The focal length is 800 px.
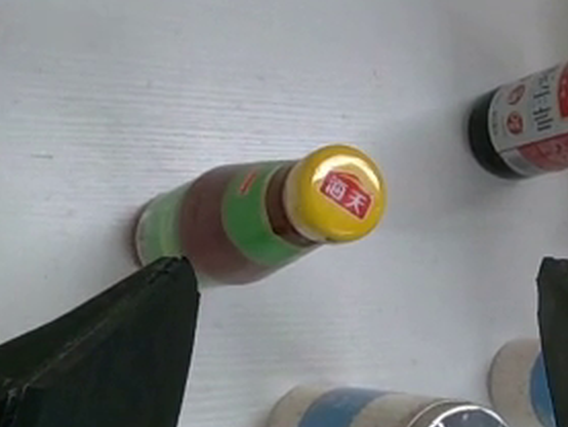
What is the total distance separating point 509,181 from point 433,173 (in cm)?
6.2

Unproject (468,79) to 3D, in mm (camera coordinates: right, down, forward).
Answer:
(125, -91, 530)

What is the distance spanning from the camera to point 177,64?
44.9 cm

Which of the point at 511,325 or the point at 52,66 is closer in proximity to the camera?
the point at 52,66

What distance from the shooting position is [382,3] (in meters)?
0.509

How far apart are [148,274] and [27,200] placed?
0.290m

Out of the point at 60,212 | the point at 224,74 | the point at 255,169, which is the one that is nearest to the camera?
the point at 255,169

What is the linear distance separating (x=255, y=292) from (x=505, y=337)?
17.7cm

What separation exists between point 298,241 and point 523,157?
0.818 ft

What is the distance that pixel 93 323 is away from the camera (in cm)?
11.3

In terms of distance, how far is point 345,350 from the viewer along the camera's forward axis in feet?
1.538

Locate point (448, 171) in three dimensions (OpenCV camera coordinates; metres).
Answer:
(0.107, -0.027, 0.515)

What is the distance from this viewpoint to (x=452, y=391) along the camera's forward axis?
0.494 meters

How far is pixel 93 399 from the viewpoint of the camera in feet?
0.343

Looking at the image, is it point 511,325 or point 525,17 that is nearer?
point 511,325

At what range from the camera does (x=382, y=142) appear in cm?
49.6

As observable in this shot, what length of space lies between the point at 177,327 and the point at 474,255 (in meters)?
0.400

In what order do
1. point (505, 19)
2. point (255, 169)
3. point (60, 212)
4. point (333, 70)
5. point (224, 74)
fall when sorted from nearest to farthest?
point (255, 169) < point (60, 212) < point (224, 74) < point (333, 70) < point (505, 19)

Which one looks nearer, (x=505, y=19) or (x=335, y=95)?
(x=335, y=95)

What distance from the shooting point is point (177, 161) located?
44.2 cm

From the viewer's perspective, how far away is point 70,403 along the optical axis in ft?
0.321

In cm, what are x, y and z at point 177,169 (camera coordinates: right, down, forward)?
(-5.6, -2.4, 44.1)

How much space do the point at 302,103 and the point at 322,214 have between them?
0.223 metres
